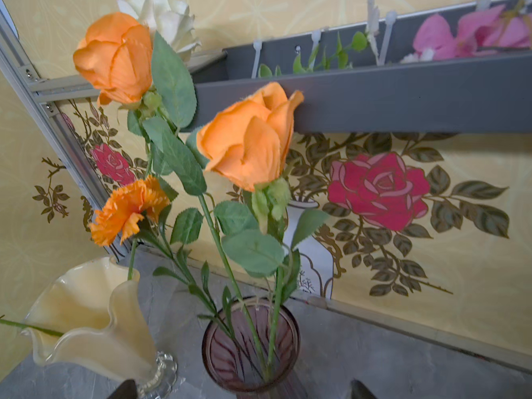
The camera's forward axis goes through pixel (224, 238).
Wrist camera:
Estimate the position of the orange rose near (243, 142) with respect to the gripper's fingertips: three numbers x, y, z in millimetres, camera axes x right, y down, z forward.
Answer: [3, -105, 68]
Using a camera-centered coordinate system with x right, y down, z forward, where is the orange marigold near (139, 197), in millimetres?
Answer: [-82, -33, 224]
